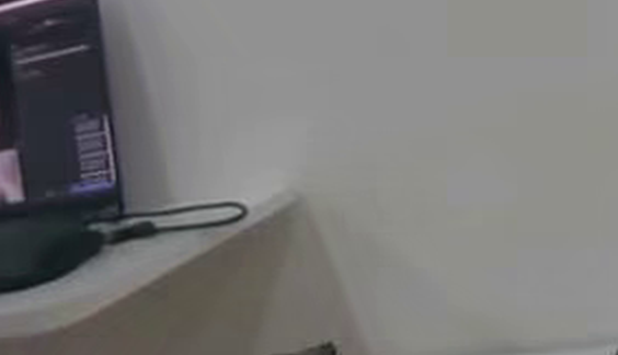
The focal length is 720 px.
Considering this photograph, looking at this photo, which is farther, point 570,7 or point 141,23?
point 141,23

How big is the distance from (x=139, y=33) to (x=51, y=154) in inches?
6.37

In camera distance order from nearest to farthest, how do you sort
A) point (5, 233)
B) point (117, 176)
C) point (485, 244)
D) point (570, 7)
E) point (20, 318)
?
point (20, 318)
point (5, 233)
point (570, 7)
point (485, 244)
point (117, 176)

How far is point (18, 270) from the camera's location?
1.796 feet

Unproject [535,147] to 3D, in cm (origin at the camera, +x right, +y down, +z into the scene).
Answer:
(21.7, -2.9, 66.7)

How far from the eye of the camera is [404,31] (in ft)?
2.309

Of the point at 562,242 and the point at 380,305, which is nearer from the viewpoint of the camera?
the point at 562,242

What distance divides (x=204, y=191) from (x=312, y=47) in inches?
7.98

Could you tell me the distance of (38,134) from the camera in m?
0.853

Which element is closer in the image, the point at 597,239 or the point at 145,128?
the point at 597,239

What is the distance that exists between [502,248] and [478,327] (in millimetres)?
88

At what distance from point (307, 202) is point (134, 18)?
0.900 feet

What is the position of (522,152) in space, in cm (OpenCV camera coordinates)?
(20.6, -2.4, 67.3)

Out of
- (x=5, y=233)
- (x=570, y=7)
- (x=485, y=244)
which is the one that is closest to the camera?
(x=5, y=233)

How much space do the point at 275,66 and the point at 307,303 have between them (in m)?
0.255

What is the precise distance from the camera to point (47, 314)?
0.486 m

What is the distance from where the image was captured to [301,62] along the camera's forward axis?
2.472 ft

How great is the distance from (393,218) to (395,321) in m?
0.111

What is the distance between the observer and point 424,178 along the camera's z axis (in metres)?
0.719

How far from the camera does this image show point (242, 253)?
32.18 inches

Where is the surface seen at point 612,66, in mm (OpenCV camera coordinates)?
(278, -103, 627)

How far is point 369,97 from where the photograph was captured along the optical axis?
0.729 m

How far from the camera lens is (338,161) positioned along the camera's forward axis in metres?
0.754
